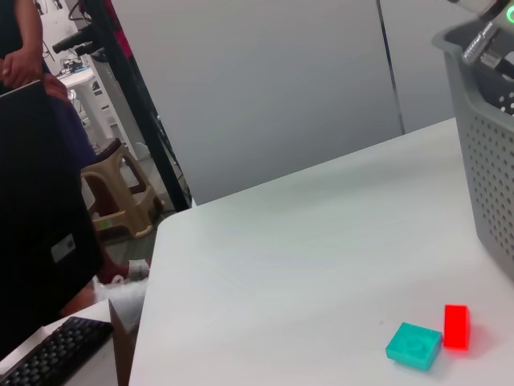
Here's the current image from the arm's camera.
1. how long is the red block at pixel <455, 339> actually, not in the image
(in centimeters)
3
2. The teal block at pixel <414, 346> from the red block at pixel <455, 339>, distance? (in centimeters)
3
